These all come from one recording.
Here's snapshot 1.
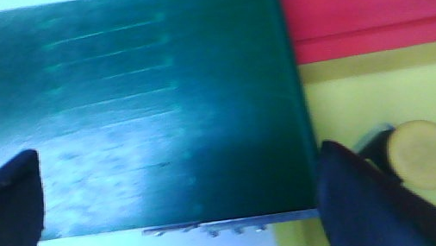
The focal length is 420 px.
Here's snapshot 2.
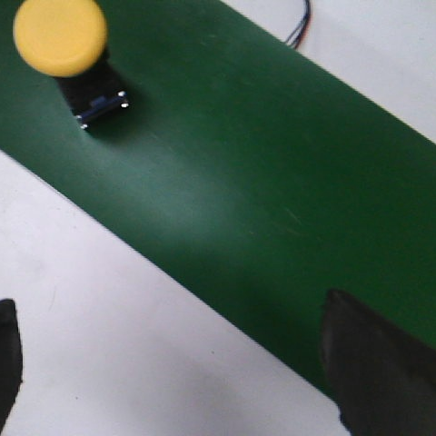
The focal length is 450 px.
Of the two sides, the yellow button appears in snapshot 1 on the right.
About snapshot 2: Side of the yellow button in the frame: left.
